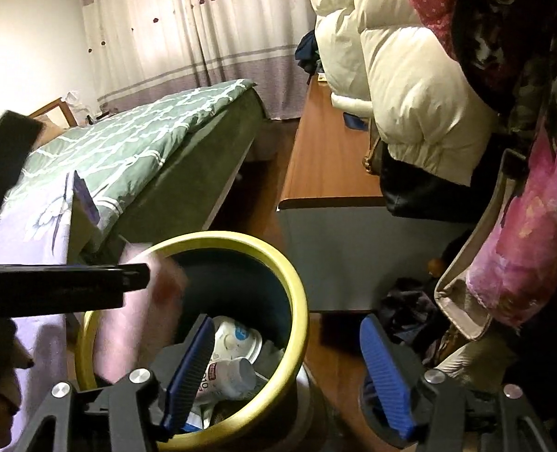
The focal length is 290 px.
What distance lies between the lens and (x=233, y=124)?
1.534 meters

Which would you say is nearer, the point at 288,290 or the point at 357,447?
the point at 288,290

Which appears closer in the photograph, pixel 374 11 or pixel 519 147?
pixel 519 147

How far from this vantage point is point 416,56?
0.168m

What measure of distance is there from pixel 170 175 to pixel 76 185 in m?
0.528

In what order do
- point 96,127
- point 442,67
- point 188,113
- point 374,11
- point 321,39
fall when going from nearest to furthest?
point 442,67 → point 374,11 → point 321,39 → point 188,113 → point 96,127

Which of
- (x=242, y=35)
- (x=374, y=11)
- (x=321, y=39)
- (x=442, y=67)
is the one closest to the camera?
(x=442, y=67)

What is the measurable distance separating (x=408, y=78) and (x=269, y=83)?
2.710 meters

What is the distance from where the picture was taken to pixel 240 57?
2.454 meters

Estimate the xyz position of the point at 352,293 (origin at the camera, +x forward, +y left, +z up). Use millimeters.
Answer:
(721, -194, -177)

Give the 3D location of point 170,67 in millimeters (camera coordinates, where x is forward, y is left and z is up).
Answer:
(2564, 1155, 1721)

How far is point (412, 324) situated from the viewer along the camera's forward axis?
0.598 meters

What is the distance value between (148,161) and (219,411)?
0.847m

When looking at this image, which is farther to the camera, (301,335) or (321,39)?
(321,39)

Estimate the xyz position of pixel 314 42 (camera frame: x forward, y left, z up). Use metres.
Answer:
(1.772, -0.254, 1.355)

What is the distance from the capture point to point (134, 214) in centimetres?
76.3

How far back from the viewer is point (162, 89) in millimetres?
2709

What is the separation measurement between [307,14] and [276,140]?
1307 mm

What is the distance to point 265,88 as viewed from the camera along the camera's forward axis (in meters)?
2.589

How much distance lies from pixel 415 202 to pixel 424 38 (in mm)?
223

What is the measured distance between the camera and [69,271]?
114 mm

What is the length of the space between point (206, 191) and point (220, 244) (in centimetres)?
92.7

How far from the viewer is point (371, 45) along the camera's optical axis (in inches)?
8.00
